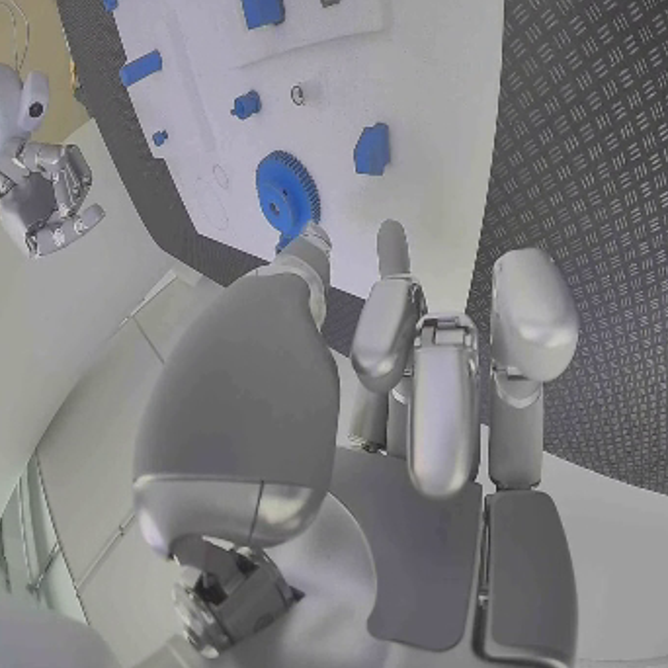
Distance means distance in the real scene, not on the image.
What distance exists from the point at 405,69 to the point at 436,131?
0.096 ft

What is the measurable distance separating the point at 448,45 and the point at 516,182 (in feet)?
0.207

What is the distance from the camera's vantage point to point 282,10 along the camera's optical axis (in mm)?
94

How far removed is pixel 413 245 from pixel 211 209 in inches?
10.25

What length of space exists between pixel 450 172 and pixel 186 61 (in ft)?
0.726

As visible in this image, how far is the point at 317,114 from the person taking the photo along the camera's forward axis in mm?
139

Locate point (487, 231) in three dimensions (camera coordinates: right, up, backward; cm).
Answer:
(8.7, 4.5, -13.0)

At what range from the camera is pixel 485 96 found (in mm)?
84

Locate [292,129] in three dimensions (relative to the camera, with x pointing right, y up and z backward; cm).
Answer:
(-3.0, 11.1, -15.7)

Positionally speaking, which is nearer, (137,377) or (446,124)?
(446,124)

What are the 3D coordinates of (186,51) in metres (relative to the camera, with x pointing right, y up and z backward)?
(-0.126, 0.183, -0.149)

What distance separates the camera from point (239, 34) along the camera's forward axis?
0.384 ft

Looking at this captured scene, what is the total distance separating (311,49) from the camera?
0.111 m

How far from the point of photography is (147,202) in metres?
0.459

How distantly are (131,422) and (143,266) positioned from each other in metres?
0.728

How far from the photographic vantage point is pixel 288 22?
9.9cm

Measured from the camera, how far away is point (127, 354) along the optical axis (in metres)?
1.174

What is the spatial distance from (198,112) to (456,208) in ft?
0.733

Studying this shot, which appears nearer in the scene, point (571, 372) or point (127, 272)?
point (571, 372)

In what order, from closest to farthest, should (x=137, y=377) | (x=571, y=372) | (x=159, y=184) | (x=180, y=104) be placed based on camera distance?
1. (x=571, y=372)
2. (x=180, y=104)
3. (x=159, y=184)
4. (x=137, y=377)

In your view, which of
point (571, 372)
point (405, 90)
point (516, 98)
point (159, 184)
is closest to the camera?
point (516, 98)

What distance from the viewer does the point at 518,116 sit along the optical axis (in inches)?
3.32
